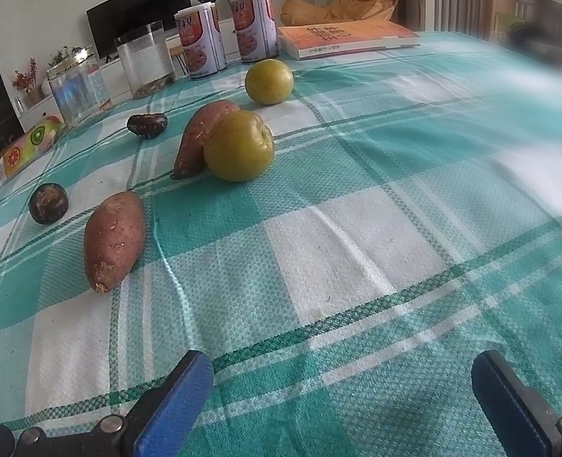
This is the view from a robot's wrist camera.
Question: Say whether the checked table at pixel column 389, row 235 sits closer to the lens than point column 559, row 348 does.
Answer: No

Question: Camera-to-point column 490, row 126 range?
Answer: Around 9.4in

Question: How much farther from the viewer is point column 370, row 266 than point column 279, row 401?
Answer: Around 1.5in

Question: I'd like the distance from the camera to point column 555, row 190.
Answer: Around 6.6in

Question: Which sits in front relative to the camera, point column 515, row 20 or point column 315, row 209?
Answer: Point column 315, row 209

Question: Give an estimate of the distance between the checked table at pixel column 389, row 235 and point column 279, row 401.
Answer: Around 3.9in

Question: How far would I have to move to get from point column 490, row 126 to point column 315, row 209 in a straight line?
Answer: Around 7.2in

